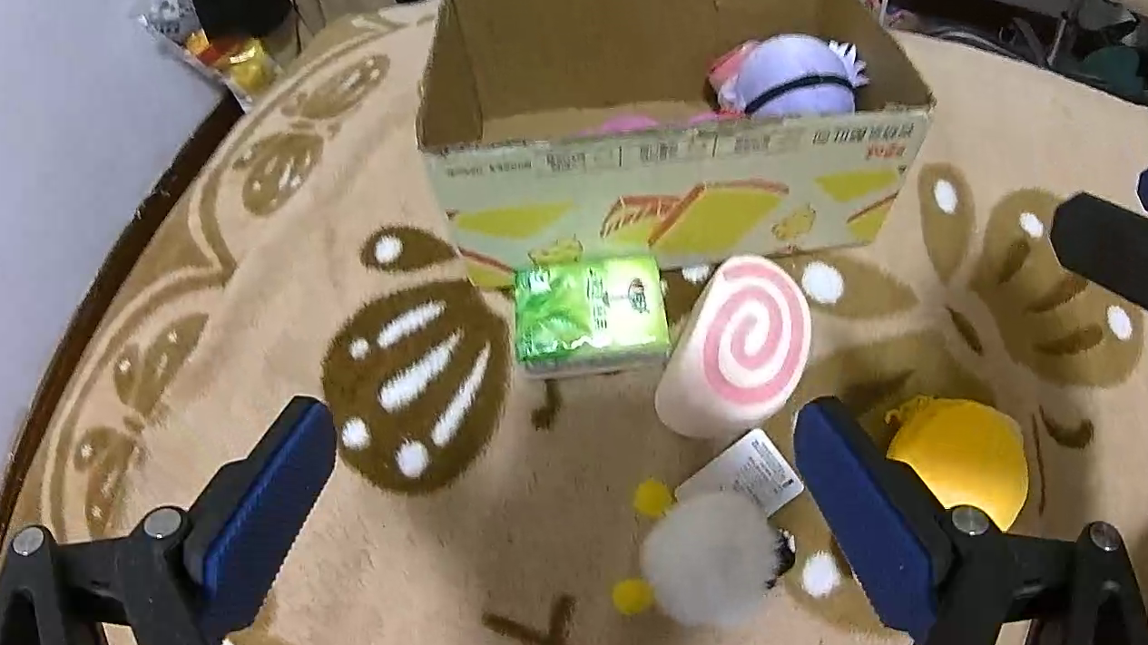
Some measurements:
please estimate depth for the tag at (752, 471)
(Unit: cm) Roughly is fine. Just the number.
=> 24
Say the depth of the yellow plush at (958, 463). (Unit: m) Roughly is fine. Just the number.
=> 0.19
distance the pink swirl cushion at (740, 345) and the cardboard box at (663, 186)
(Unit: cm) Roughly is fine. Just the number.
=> 8
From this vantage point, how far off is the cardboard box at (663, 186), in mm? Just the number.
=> 250
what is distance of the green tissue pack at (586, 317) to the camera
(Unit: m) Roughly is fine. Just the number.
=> 0.27
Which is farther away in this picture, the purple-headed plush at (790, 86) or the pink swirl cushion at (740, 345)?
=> purple-headed plush
